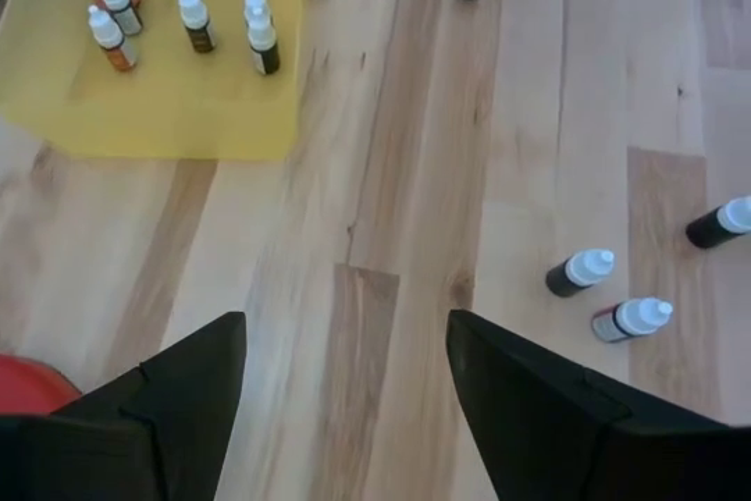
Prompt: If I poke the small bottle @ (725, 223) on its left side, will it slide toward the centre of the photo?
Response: No.

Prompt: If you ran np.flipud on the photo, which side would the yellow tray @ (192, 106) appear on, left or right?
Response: Left.

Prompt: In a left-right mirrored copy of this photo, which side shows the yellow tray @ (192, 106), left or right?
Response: Right.

